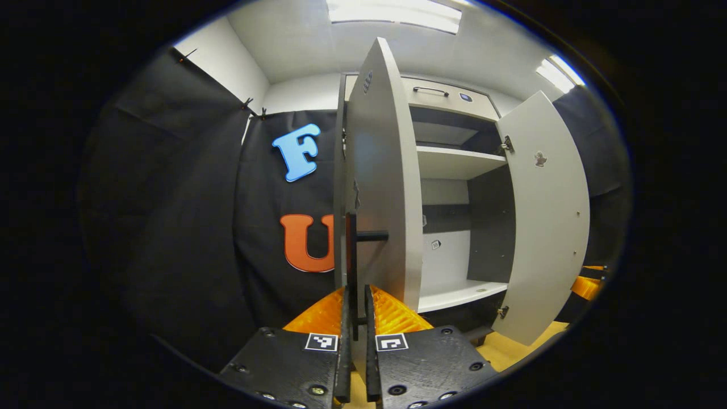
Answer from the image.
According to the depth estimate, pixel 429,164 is 469 millimetres from the camera.
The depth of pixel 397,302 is 103 millimetres.
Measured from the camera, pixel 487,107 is 391 millimetres away.
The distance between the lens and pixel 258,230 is 691 millimetres.
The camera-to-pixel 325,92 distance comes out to 1325 millimetres.
